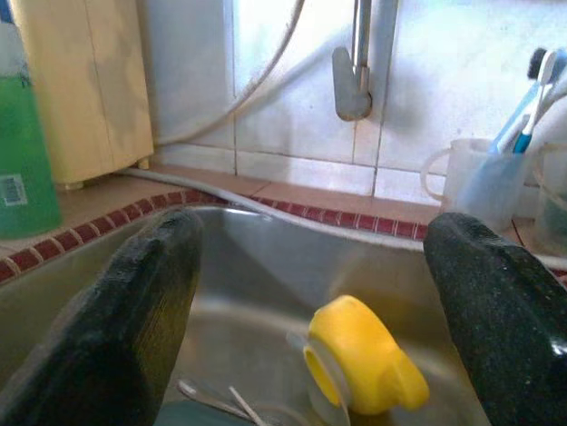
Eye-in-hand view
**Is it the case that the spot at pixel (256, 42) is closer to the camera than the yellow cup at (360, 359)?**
No

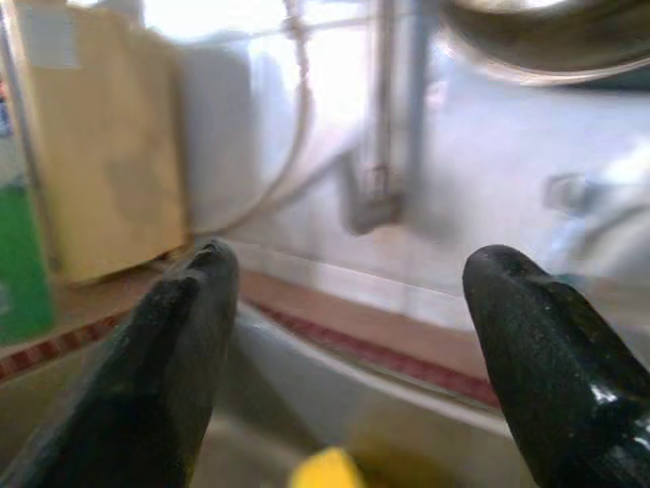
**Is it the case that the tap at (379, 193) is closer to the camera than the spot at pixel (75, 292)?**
Yes

